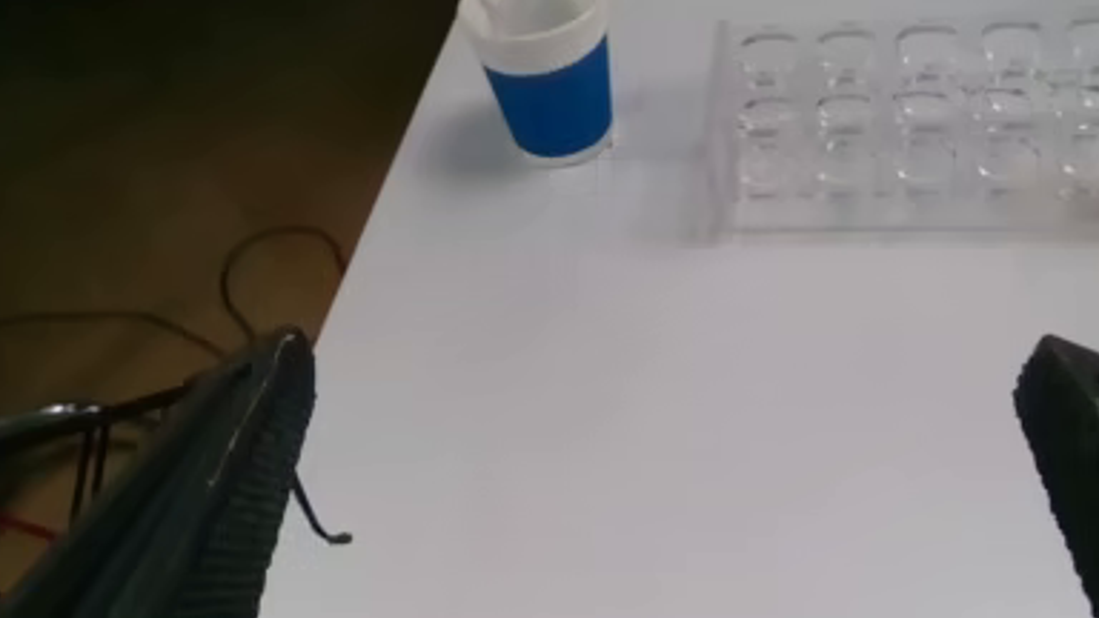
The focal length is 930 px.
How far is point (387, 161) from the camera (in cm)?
181.8
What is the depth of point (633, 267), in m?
0.474
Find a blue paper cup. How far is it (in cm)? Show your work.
Location: (533, 15)
Edge pixels: (483, 61), (609, 58)
Size in pixels = sqrt((609 - 483)^2 + (61 - 58)^2) = 126 px
Real size: about 6.5 cm
Distance = focal length * real size / size in pixels = 930 * 6.5 / 126 = 48.0 cm
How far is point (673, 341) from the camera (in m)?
0.442
